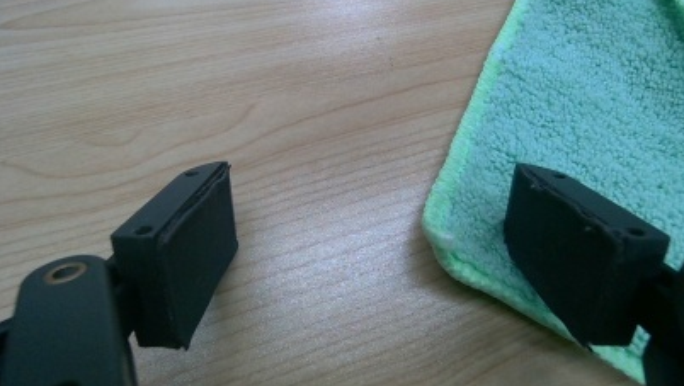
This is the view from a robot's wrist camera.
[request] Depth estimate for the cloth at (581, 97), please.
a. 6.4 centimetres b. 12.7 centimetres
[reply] b
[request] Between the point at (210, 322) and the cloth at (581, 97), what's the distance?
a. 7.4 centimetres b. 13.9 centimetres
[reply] b
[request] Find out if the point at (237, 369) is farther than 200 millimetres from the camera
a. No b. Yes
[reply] a
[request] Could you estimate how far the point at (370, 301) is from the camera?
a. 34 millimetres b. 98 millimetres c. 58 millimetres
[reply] b
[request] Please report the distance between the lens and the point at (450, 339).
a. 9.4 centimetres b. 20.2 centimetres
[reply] a
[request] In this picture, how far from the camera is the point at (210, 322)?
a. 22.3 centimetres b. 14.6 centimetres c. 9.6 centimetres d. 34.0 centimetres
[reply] c
